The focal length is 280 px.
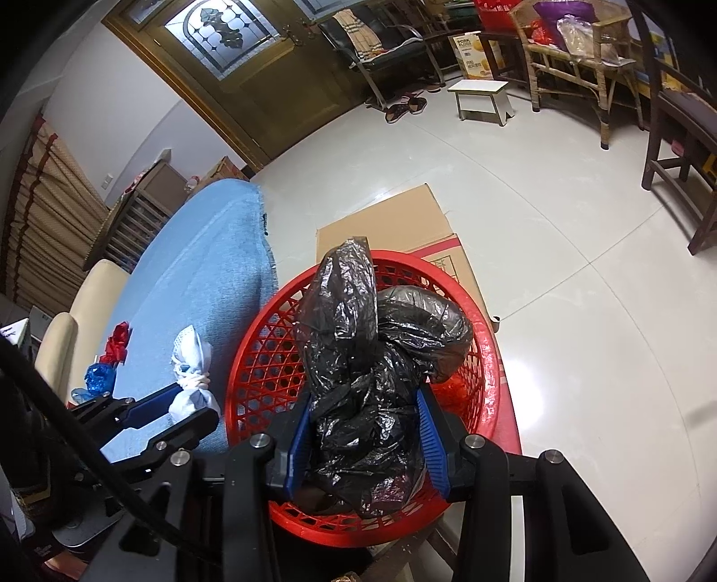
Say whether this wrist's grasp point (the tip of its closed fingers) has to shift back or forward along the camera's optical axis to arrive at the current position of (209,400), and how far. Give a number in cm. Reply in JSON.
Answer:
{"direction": "forward", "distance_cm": 3.4}

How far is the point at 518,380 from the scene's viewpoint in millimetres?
619

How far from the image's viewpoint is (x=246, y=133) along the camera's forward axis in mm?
1952

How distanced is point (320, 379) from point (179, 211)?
80.0 cm

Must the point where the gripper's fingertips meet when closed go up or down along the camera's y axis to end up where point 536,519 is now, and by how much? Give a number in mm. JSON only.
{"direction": "down", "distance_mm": 19}

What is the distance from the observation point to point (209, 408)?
14.9 centimetres

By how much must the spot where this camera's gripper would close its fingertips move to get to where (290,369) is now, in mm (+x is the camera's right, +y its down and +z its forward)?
(-81, 23, 166)

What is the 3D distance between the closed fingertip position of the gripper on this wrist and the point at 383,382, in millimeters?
31

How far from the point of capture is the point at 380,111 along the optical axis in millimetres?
1716

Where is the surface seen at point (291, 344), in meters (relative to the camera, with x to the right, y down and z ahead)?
(-0.078, 0.032, 0.292)

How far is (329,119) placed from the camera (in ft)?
6.907

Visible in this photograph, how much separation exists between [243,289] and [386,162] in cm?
134.7

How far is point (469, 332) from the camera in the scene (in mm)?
116

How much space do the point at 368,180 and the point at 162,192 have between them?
5.603ft

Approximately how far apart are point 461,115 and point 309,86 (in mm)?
1487

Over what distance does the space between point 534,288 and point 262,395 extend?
2.495 ft

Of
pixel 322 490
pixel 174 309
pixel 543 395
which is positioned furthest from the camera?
pixel 543 395

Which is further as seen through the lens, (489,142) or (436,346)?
(489,142)

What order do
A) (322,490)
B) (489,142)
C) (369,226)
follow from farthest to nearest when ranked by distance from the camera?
(489,142), (369,226), (322,490)

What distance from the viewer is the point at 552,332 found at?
2.028 ft

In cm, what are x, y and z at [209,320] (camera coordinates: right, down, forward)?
(-14.8, 0.5, 23.7)

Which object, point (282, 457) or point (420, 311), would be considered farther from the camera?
point (420, 311)

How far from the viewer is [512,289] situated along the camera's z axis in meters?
0.730

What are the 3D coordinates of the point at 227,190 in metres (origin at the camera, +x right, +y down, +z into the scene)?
(-0.242, -0.223, 0.415)

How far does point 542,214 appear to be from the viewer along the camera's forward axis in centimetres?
76.6

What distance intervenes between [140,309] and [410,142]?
149.5 centimetres
